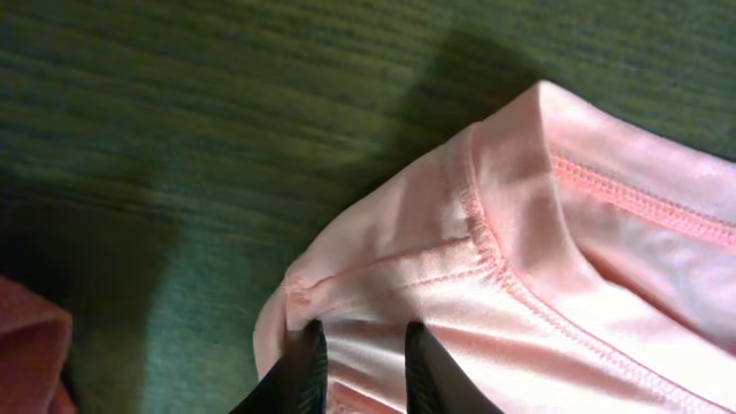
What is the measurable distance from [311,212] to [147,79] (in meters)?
0.047

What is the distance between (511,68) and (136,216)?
9.7 cm

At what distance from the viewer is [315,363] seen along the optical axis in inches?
3.04

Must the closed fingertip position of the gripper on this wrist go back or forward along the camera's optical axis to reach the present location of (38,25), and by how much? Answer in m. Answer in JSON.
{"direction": "back", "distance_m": 0.017}

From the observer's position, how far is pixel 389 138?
91 millimetres

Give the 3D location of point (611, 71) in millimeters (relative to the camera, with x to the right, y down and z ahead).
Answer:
(61, -34, 93)

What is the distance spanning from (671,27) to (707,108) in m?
0.024

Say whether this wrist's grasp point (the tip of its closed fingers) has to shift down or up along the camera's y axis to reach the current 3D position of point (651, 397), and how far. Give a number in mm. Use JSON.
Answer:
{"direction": "down", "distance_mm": 25}

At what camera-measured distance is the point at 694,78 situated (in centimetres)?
9.6

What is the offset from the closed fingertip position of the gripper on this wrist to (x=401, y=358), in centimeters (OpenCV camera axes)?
(1.0, 0.7, 0.5)

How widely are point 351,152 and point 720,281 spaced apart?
11.3 centimetres

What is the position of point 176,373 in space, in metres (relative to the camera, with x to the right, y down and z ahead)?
(-0.050, 0.043, 0.097)

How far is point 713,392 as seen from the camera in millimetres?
116

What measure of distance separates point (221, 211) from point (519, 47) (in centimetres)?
8.2

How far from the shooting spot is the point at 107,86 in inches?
3.21

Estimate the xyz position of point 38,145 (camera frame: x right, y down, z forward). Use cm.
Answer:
(-7.4, -1.4, 8.3)

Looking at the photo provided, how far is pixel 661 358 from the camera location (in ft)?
0.367

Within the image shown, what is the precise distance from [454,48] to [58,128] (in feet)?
0.302

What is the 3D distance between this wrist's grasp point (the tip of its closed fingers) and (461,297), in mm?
27

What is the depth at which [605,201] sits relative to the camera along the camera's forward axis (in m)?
0.098

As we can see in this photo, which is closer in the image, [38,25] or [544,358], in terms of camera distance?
[38,25]

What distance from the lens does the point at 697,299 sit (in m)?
0.109

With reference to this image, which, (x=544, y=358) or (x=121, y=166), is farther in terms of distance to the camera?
(x=544, y=358)

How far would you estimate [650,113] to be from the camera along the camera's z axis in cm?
9.7
